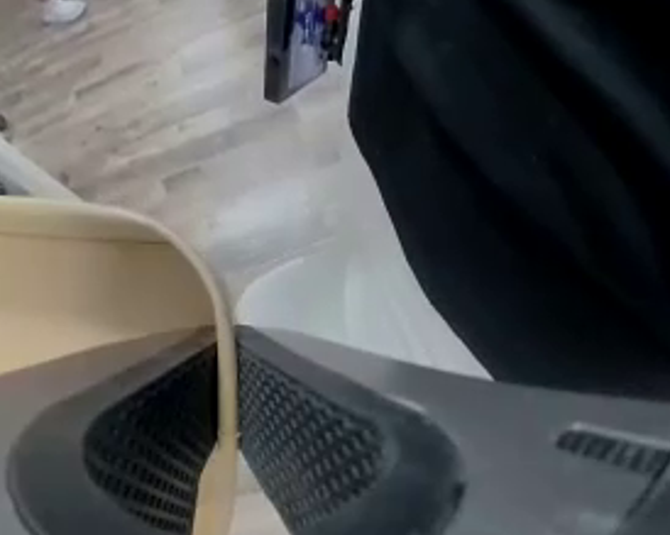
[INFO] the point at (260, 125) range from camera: 1.180m.
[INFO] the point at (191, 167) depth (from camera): 1.137m.
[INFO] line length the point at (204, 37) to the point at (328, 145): 0.736m.
